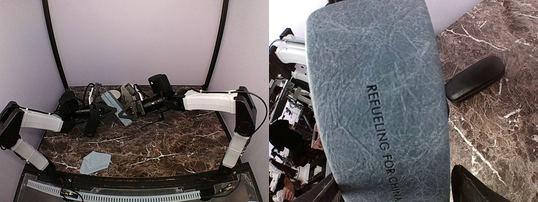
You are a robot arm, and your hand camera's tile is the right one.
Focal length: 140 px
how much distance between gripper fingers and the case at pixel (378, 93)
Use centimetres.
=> About 6.3cm
